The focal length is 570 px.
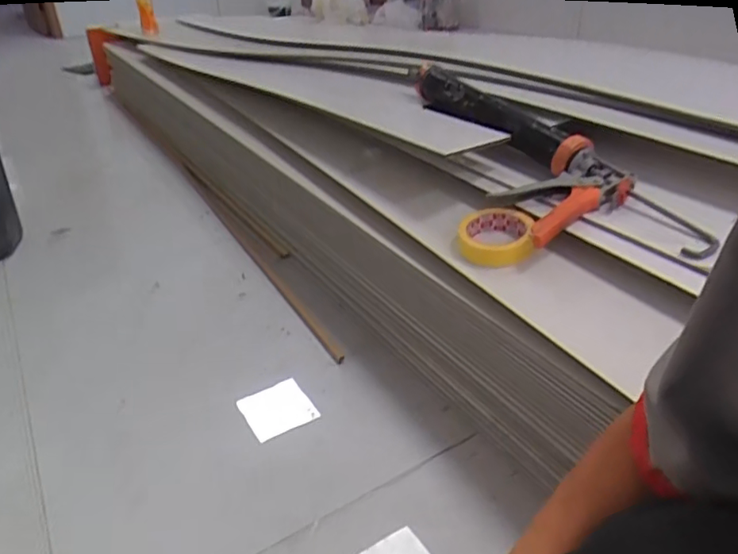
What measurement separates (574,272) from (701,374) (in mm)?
357

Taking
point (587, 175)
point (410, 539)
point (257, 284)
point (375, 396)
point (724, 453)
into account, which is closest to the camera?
point (724, 453)

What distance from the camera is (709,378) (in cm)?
31.9

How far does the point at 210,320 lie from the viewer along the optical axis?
1.124 metres

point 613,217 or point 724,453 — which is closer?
point 724,453

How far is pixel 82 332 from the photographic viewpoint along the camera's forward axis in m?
1.082

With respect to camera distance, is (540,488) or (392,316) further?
(392,316)

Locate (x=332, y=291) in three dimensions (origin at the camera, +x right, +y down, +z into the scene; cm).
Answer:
(-7.8, 3.1, 119.5)

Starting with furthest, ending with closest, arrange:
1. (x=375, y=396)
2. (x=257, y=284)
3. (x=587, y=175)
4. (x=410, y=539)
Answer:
1. (x=257, y=284)
2. (x=375, y=396)
3. (x=587, y=175)
4. (x=410, y=539)

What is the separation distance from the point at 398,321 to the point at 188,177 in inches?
50.47

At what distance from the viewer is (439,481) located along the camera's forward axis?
0.781 metres

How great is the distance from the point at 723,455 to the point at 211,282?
1.131m

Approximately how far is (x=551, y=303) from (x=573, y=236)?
5.40 inches

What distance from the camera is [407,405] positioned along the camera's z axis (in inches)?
35.66

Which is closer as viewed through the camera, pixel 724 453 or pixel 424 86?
pixel 724 453

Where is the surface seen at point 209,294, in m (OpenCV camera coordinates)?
(-0.344, 0.039, 1.222)

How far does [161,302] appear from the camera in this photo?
118.8 centimetres

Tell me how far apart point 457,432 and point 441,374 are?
10.3 centimetres

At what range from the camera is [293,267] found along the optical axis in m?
1.321

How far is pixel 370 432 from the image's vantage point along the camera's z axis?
0.868m

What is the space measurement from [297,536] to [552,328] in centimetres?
40.4

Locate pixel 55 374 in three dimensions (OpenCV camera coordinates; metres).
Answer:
(-0.554, 0.172, 0.999)

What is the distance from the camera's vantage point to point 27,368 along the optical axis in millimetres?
1021
